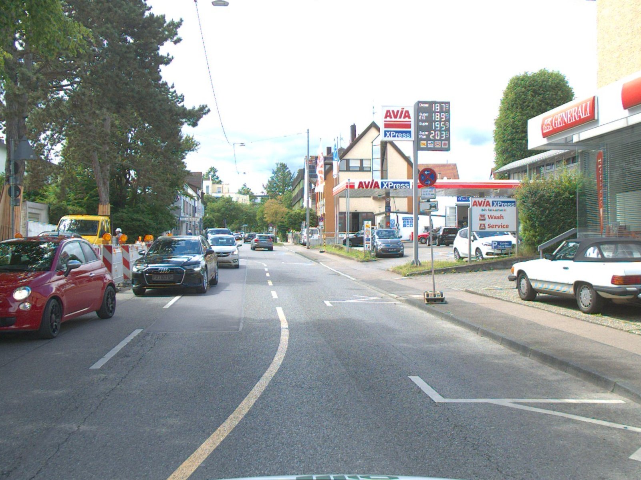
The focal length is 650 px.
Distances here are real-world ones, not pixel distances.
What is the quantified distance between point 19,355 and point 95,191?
44280mm

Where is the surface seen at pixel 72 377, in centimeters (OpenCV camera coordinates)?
(-262, 139, 682)

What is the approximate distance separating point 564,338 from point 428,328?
2416 mm

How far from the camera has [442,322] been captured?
39.4 ft

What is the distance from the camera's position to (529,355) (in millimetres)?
8675

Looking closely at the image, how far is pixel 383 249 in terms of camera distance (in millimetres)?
35570

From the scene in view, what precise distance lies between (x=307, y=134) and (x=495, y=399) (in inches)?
2273

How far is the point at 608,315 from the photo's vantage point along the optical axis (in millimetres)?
11388

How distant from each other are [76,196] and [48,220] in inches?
107

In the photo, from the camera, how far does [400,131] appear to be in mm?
25601

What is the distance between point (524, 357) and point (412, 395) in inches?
113

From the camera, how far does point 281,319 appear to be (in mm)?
11731

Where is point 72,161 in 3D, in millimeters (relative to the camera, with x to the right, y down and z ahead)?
(-17474, -5318, 45433)

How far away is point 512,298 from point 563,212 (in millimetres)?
11061

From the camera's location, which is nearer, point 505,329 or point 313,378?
point 313,378

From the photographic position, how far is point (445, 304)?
1384cm

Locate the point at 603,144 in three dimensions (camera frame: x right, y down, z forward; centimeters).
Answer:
(696, -225, 1600)

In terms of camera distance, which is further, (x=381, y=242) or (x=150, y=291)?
(x=381, y=242)

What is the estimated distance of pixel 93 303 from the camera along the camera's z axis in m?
11.2

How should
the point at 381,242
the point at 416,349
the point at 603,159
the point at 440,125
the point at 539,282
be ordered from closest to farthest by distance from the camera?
the point at 416,349 < the point at 539,282 < the point at 603,159 < the point at 440,125 < the point at 381,242

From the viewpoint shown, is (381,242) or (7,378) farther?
(381,242)

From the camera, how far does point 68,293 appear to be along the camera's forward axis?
1012 centimetres

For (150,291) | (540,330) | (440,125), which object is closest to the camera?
(540,330)
